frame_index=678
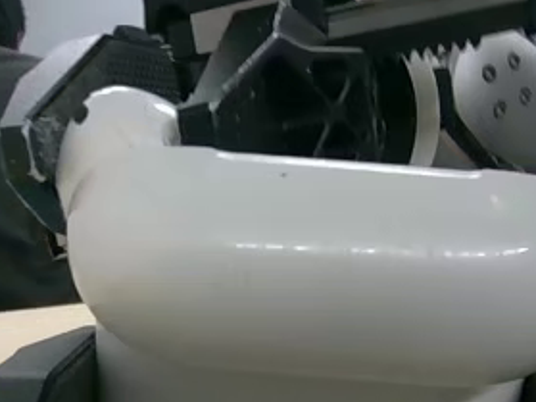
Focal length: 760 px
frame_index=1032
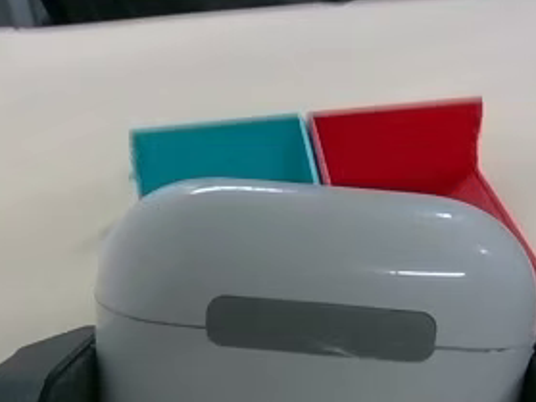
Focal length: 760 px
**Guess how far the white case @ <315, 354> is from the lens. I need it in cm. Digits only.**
8.3

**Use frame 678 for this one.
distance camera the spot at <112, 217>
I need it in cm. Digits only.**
7.2

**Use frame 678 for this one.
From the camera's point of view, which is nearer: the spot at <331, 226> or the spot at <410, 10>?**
spot at <331, 226>

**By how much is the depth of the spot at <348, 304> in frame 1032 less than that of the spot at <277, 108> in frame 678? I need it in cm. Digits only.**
5.1

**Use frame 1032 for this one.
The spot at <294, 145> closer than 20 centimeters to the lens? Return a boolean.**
false

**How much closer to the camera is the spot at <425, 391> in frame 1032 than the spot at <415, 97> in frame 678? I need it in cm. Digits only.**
8.4

